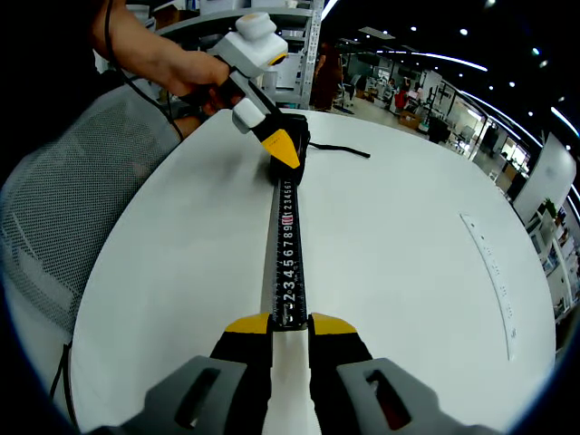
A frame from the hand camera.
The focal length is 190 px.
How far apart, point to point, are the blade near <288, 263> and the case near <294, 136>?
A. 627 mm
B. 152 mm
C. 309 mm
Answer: B
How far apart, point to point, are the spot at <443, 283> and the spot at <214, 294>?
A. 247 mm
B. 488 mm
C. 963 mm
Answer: A
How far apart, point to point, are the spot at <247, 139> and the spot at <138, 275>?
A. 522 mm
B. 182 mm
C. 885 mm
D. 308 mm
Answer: D
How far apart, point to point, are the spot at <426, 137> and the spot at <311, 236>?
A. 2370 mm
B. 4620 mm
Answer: B
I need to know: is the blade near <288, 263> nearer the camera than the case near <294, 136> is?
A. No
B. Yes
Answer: B
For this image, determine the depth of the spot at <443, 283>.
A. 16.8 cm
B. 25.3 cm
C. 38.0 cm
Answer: A
